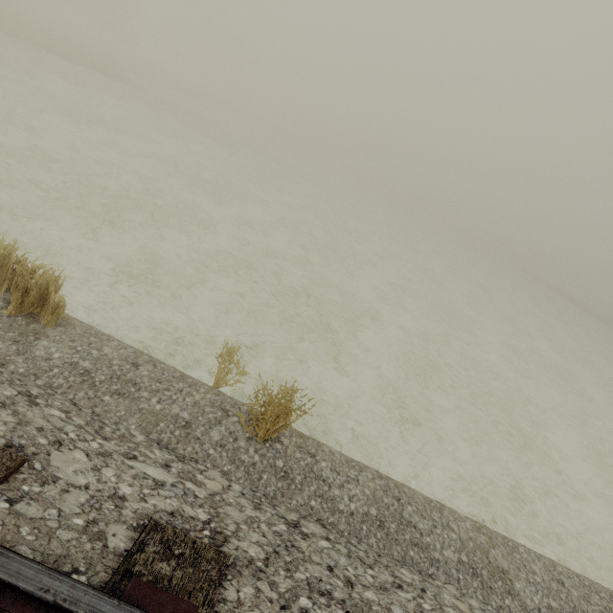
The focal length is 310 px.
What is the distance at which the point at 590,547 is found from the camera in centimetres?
564

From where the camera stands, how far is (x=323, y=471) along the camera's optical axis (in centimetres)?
302

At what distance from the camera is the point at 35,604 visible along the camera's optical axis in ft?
4.72

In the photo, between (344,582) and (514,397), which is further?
(514,397)

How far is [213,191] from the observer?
1247 cm

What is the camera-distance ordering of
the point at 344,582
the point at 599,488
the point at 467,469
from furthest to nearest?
1. the point at 599,488
2. the point at 467,469
3. the point at 344,582

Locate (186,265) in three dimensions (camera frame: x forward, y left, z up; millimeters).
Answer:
(7117, 2791, 945)

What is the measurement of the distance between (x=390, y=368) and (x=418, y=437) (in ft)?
6.37

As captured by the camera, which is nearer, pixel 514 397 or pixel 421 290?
pixel 514 397

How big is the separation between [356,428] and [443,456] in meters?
1.93

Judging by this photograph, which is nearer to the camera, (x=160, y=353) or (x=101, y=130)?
(x=160, y=353)

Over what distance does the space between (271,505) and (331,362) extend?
4267mm

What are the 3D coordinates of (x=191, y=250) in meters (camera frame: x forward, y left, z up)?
(7.81, 2.94, 1.43)

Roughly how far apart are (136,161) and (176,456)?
11.8m

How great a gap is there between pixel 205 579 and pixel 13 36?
27.4m

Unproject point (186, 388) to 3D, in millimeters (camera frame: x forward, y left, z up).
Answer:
(3113, 1221, -832)

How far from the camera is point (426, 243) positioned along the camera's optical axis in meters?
28.8

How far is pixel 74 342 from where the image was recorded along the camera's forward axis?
9.61ft

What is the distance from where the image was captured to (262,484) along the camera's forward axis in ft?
8.62

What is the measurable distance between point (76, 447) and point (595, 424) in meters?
15.3

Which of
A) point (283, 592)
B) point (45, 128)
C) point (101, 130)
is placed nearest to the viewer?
point (283, 592)
